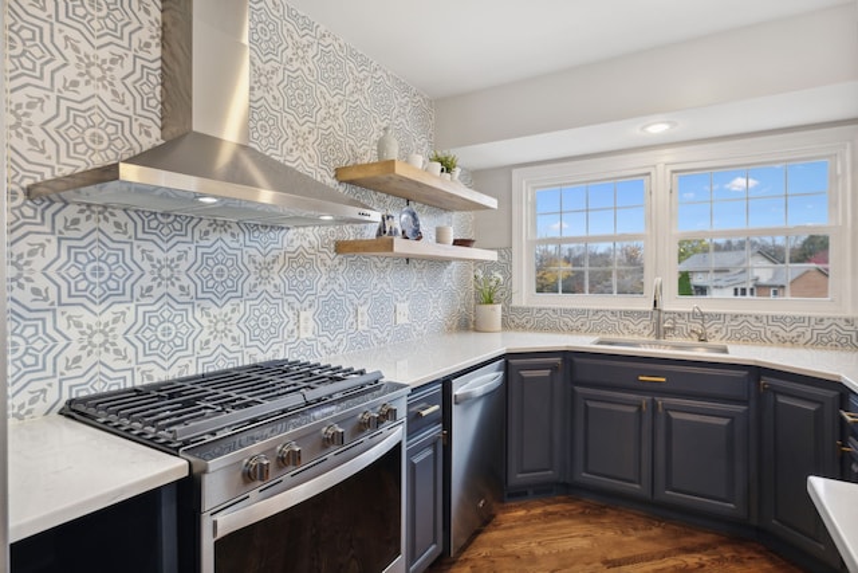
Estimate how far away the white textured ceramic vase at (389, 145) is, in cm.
241.0
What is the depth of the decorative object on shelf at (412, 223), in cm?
264.2
